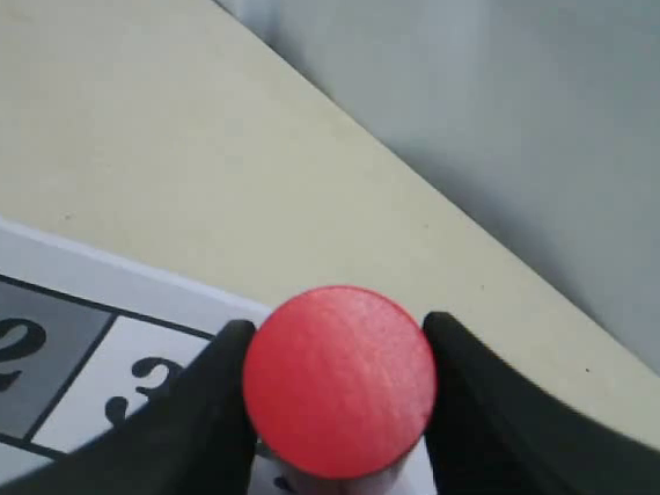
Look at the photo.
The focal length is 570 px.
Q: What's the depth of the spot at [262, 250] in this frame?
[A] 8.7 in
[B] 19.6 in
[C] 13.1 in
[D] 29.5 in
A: [A]
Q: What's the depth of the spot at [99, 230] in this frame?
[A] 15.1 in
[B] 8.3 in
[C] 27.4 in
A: [B]
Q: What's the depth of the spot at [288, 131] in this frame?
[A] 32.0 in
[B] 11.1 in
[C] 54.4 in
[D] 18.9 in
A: [B]
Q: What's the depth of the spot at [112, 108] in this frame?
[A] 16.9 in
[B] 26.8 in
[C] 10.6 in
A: [C]
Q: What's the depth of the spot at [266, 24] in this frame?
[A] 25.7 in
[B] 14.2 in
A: [B]
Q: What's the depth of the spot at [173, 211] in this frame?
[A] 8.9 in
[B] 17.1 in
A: [A]
